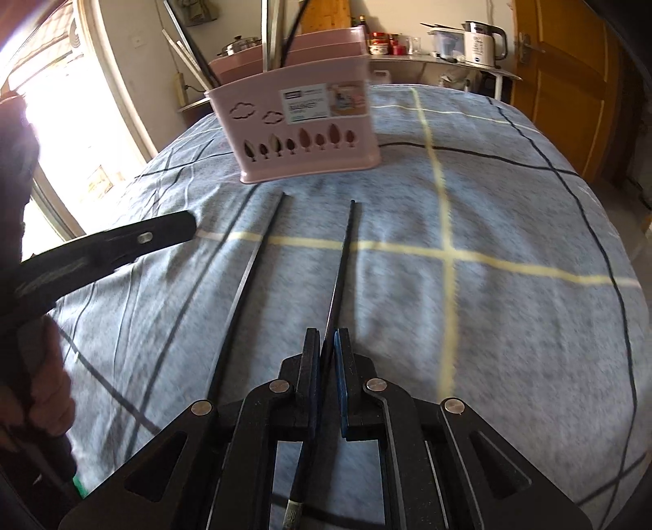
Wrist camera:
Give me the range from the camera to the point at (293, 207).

Depth: 19.9 centimeters.

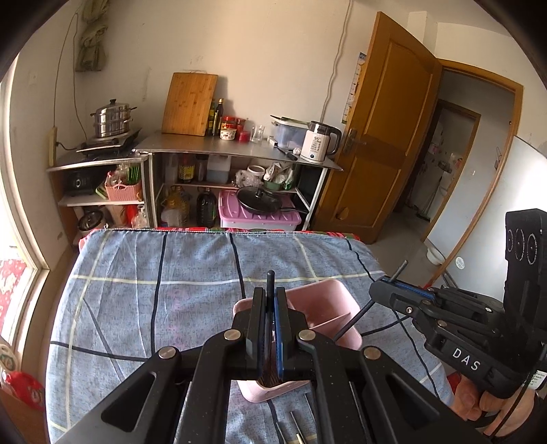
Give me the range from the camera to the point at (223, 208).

Depth: 132.0 centimeters.

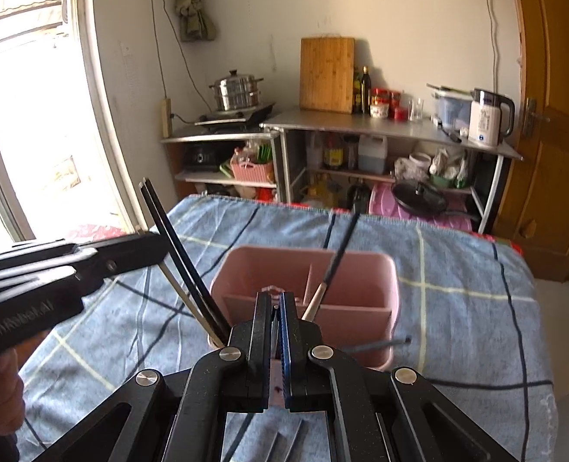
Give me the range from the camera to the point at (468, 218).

Depth: 109.6 centimeters.

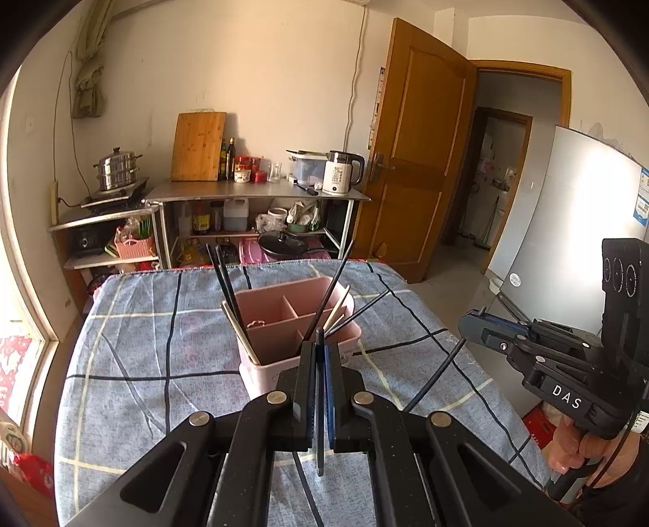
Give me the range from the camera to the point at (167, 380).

Depth: 30.6 centimeters.

